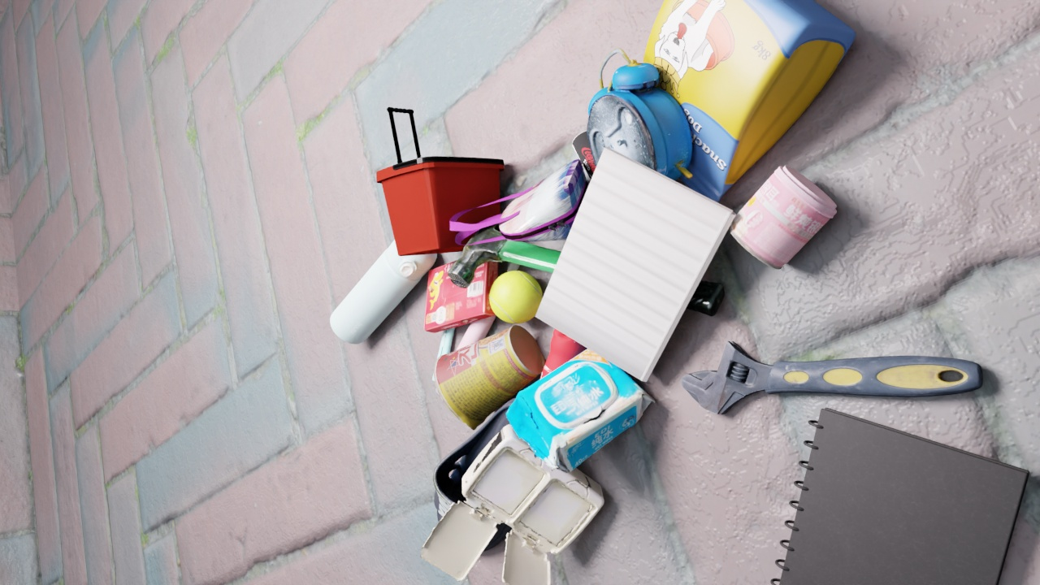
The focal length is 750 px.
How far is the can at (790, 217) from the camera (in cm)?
70.1
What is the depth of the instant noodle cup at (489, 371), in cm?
92.3
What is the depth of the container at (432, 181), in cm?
96.3
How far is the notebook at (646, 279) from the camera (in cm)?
76.8
